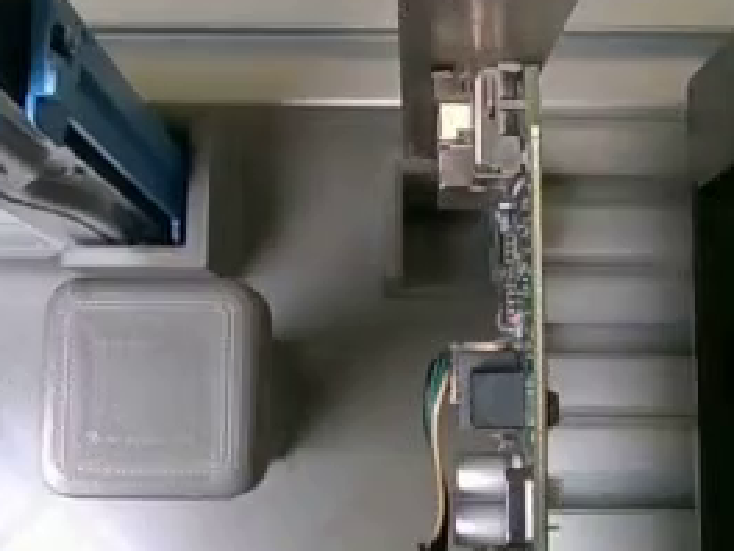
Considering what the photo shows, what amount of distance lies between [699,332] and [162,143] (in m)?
0.139

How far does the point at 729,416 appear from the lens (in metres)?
0.266

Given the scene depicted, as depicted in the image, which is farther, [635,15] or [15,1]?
[635,15]

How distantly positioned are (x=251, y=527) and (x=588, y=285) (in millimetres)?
108

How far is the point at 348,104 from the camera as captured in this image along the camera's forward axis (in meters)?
0.296

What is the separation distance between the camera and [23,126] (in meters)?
0.167

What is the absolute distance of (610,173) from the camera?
29.2cm

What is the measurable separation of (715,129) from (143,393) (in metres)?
0.169

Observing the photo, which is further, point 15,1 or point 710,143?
point 710,143

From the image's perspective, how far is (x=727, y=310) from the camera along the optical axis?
0.269 meters

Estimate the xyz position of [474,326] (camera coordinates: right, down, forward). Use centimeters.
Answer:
(2.8, 1.3, 28.3)

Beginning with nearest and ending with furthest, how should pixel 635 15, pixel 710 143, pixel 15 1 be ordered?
pixel 15 1 → pixel 710 143 → pixel 635 15

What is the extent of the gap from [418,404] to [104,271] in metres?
0.086

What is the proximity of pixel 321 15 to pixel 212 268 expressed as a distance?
8.8 cm

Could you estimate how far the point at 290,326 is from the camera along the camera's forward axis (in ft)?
0.932

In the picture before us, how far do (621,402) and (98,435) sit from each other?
0.176 meters

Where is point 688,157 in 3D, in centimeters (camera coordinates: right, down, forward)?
(8.4, -3.1, 28.6)

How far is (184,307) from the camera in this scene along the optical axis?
0.144 meters

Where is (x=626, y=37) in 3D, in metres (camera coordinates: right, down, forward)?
(0.071, -0.065, 0.297)

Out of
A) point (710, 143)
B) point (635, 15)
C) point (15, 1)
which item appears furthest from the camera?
point (635, 15)

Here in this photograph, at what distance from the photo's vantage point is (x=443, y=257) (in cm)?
27.7

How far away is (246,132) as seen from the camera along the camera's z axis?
29.3 centimetres
